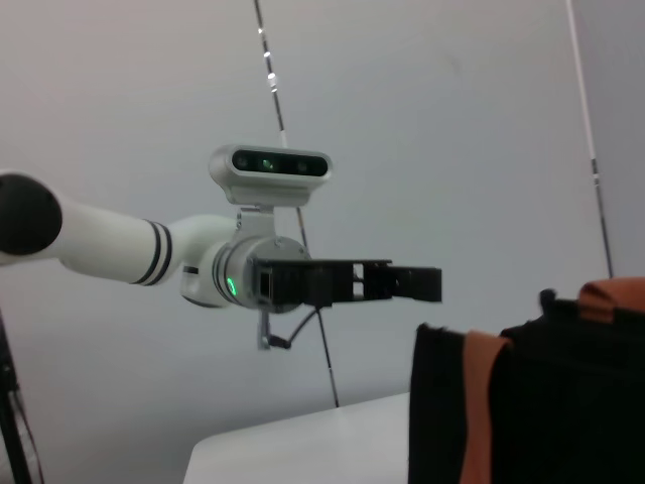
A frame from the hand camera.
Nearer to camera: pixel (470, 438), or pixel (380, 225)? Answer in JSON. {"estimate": "pixel (470, 438)"}
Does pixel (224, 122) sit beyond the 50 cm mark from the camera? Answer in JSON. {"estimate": true}
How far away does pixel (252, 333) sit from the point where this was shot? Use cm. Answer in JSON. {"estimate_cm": 81.5}
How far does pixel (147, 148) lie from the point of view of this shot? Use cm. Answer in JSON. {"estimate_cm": 77.0}
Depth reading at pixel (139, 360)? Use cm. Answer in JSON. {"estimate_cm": 80.4}
